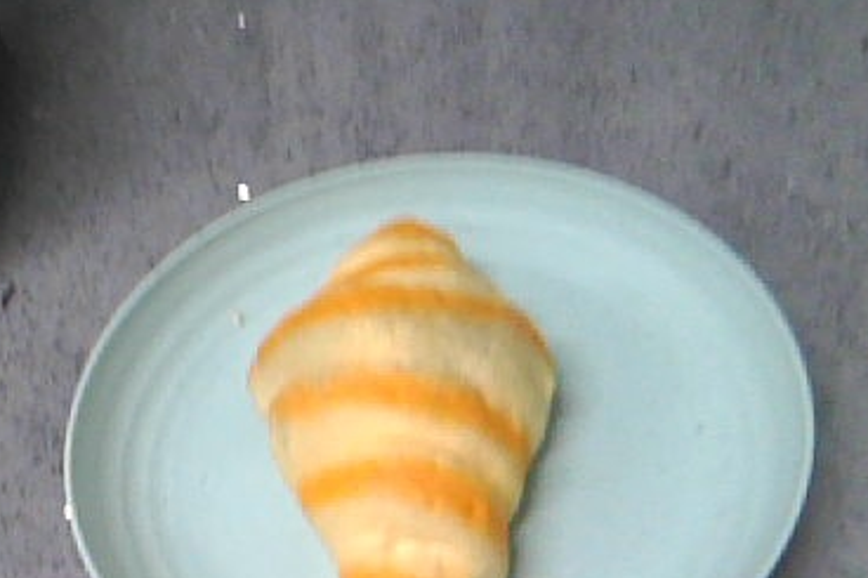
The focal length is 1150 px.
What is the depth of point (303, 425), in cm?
30.2
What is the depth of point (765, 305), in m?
0.31
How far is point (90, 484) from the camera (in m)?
0.33
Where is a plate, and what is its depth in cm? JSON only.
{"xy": [671, 477], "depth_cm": 31.1}
